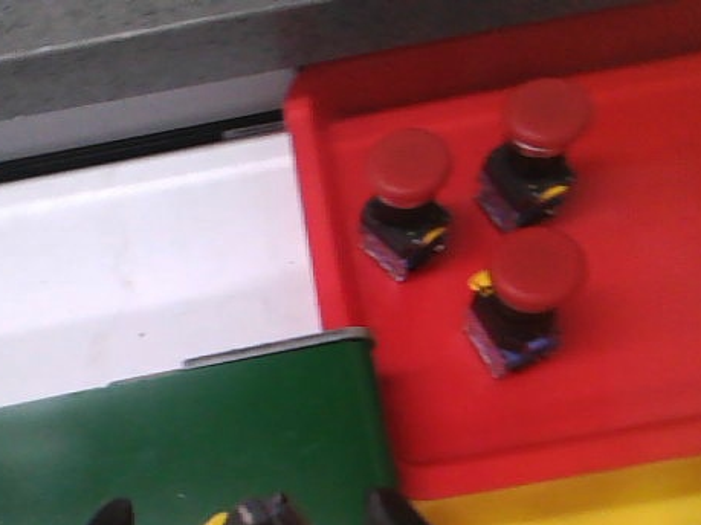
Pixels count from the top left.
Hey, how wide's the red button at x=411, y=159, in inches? 1.4 in
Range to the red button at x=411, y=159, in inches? 13.0 in
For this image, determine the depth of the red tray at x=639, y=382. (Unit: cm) 35.3 cm
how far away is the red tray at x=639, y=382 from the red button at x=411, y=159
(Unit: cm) 15.0 cm
